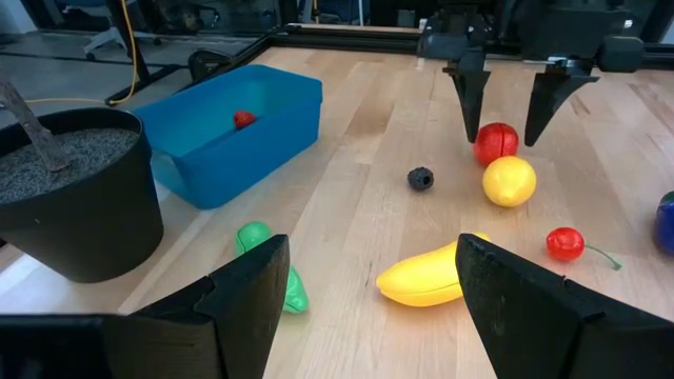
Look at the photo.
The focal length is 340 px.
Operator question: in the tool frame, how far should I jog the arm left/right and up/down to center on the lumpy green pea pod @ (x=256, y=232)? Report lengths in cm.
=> left: 7.4 centimetres and down: 6.1 centimetres
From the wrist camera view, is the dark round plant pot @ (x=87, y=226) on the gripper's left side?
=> yes
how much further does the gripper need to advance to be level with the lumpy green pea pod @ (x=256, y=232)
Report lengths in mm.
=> 136 millimetres
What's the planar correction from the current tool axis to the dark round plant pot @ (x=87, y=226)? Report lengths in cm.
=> left: 17.6 centimetres and down: 4.1 centimetres
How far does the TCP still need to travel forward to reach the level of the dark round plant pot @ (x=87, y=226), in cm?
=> 10.4 centimetres
